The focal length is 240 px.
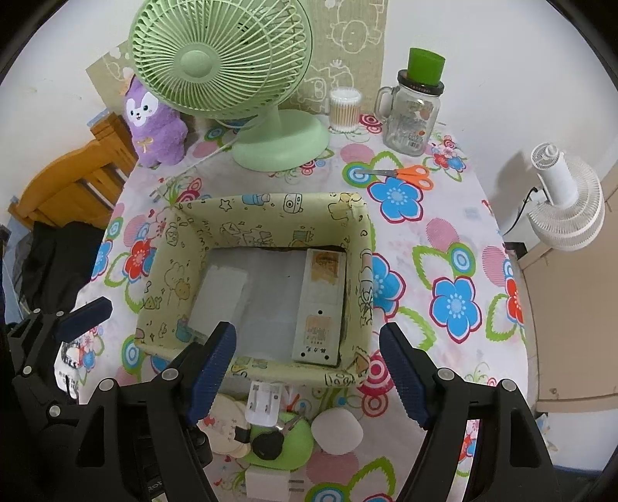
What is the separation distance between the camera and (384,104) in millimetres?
318

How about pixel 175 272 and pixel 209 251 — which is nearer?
pixel 175 272

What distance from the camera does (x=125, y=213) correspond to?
355mm

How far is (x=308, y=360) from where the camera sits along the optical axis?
21.3 centimetres

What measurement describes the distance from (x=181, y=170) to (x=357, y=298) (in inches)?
15.80

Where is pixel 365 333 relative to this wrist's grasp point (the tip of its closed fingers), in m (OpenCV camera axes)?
(0.039, 0.010, 0.025)

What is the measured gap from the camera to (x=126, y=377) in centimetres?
23.6

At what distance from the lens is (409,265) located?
0.274 m

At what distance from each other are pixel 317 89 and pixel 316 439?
21.53 inches

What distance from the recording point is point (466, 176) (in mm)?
331

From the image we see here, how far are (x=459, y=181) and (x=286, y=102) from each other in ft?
1.186

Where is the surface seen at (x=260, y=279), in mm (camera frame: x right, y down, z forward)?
(-55, 17, 274)

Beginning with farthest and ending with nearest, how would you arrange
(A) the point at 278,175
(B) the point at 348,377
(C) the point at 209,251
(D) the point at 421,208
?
(A) the point at 278,175 → (D) the point at 421,208 → (C) the point at 209,251 → (B) the point at 348,377

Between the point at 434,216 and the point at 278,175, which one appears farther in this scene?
the point at 278,175

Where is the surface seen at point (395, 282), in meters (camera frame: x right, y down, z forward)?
(0.104, 0.021, 0.268)

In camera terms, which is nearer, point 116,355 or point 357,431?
point 357,431

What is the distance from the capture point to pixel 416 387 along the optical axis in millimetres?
68

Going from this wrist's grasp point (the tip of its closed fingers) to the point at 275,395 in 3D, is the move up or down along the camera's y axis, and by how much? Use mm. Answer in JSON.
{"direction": "down", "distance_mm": 75}

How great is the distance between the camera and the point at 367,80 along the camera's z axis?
1.132 feet

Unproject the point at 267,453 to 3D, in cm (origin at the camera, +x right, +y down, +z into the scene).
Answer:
(-4.1, 19.8, 18.7)

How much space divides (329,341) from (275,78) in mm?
271

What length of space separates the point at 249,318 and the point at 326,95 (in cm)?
42.7

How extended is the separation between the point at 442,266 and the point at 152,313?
33.0 centimetres

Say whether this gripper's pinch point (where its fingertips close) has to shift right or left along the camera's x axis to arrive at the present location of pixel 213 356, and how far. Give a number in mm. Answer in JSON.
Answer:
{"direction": "left", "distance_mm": 39}

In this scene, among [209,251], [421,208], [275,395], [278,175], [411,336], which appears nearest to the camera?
[275,395]

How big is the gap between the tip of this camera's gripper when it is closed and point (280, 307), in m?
0.133

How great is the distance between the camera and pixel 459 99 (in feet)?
1.119
